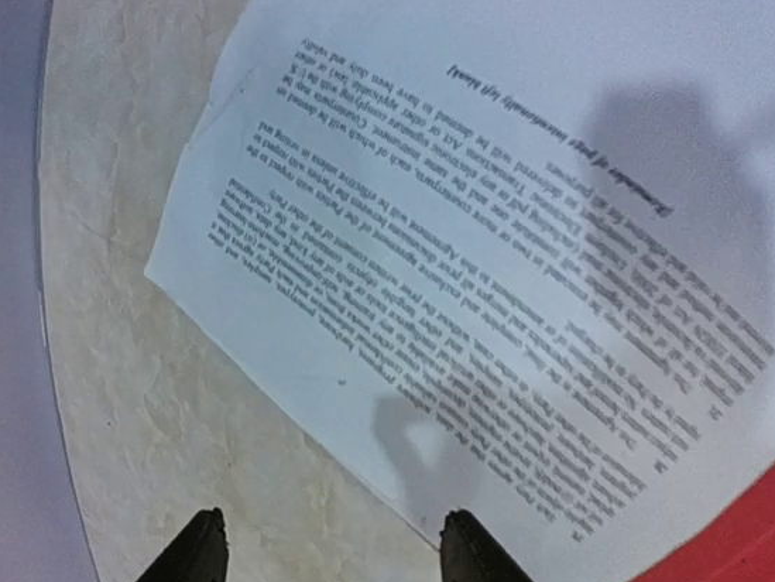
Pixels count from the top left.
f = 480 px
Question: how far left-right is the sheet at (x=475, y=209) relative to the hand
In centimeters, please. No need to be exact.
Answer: 4 to the right

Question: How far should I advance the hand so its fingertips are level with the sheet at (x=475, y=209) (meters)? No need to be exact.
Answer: 0.07

